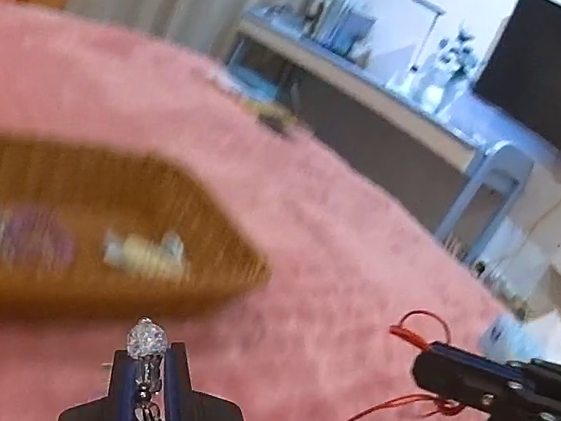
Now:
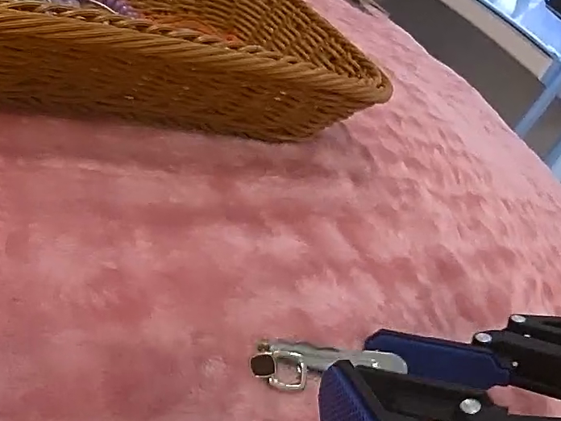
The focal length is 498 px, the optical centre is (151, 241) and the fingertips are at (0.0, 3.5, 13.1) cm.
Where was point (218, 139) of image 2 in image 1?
[133, 323]
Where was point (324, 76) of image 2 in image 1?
[209, 284]
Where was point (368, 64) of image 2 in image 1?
[252, 253]
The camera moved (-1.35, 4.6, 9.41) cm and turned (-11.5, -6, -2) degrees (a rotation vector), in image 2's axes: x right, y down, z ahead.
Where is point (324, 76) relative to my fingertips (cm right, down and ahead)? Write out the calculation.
Match in image 1: (209, 284)
Lens distortion: too large to triangulate
Estimated depth ≈ 22.4 cm
Right of the camera ≈ 8.5 cm
Down from the camera ≈ -8.1 cm
Offset = (right, down, depth) − fingertips = (8.5, -8.1, 22.4) − (0.0, 3.5, 13.1) = (8.5, -11.6, 9.3) cm
Between the fingers? no
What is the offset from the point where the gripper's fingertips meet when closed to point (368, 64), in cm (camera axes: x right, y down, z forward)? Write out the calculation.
Match in image 1: (252, 253)
Lens distortion: too large to triangulate
Estimated depth ≈ 27.3 cm
Right of the camera ≈ 13.4 cm
Down from the camera ≈ -10.9 cm
Offset = (right, down, depth) − fingertips = (13.4, -10.9, 27.3) − (0.0, 3.5, 13.1) = (13.4, -14.4, 14.2) cm
Between the fingers? no
